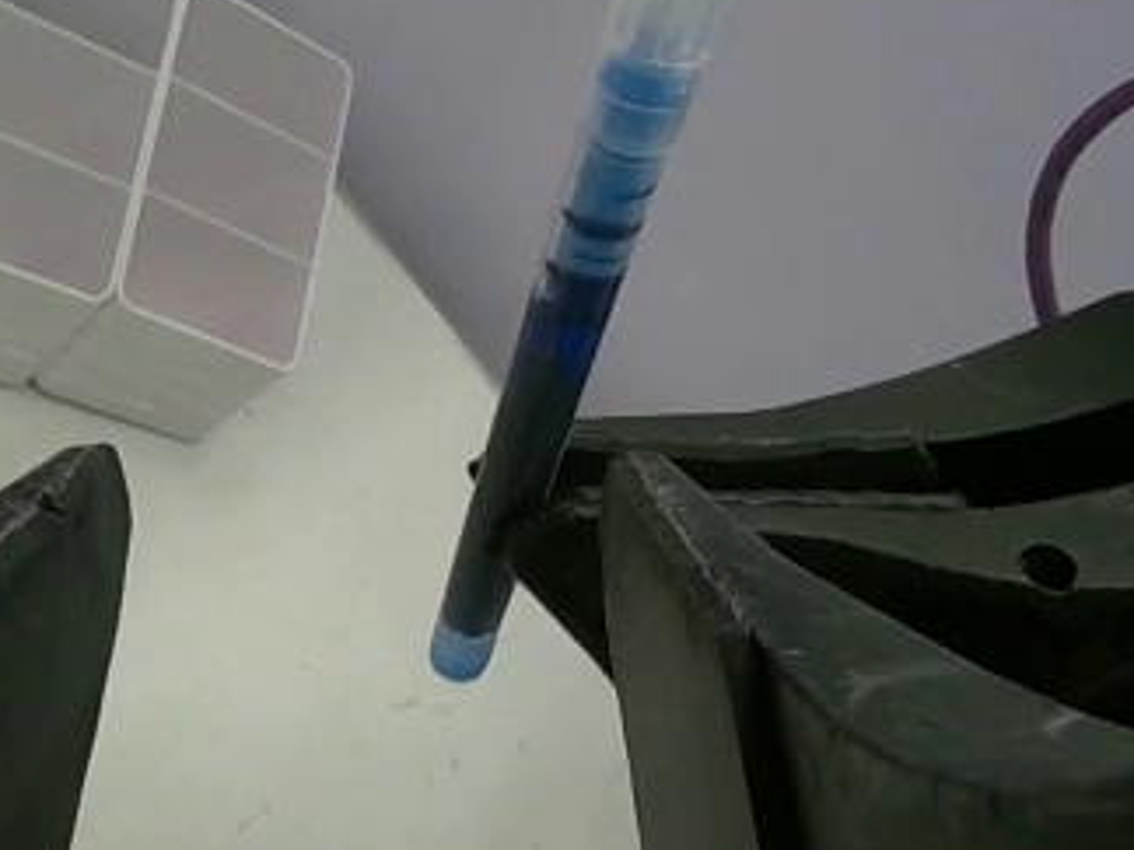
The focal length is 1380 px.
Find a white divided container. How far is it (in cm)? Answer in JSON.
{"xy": [204, 320], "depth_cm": 62.8}
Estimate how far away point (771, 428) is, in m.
0.205
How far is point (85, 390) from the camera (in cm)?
60.5
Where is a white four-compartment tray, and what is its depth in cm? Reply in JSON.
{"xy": [96, 145], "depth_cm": 59.0}
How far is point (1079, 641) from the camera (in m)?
0.191
